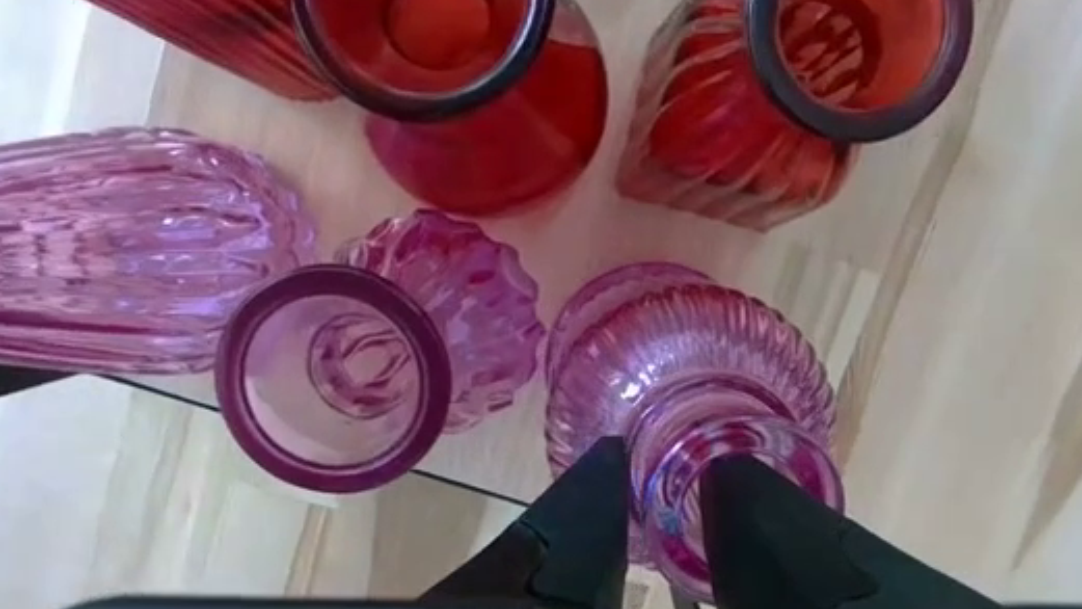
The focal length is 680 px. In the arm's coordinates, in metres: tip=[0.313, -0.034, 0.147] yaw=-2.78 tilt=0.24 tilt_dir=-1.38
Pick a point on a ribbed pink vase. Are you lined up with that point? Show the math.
Ribbed pink vase: at (119, 229)
Going straight down, the gripper lands at: (673, 468)
Offset right in the picture: about -0.115 m
Offset up in the picture: about 0.041 m
Picture right, in the arm's axes = (cos(yaw), sin(yaw)) = (cos(-2.78), sin(-2.78)) = (-0.935, -0.354)
Picture up, in the arm's axes = (-sin(yaw), cos(yaw)) = (0.354, -0.935)
Move = offset right * picture right + offset up * picture up = -0.115 * (-0.935, -0.354) + 0.041 * (0.354, -0.935) = (0.122, 0.002) m
Goal = tip + move = (0.313, -0.034) + (0.122, 0.002) = (0.435, -0.032) m
Length of the move = sqrt(0.122^2 + 0.002^2) = 0.122 m
Lined up (within 0.02 m)? 0.122 >= 0.02, so no
